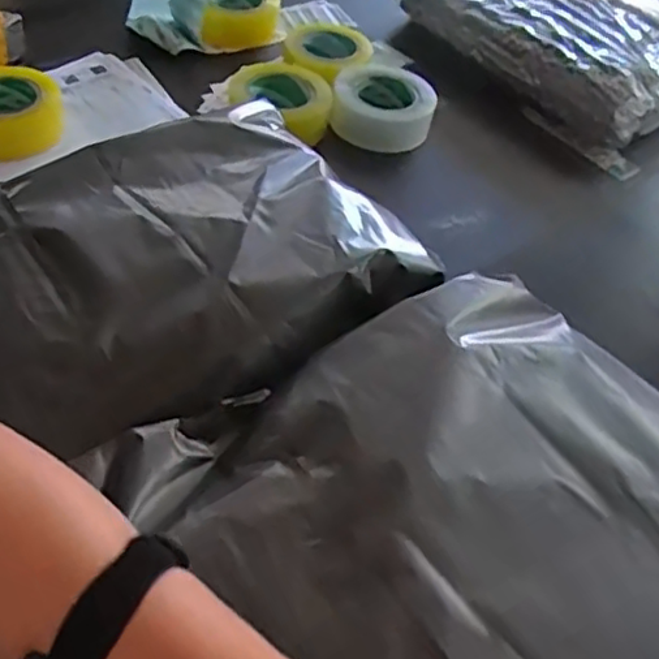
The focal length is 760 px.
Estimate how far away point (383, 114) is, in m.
0.90
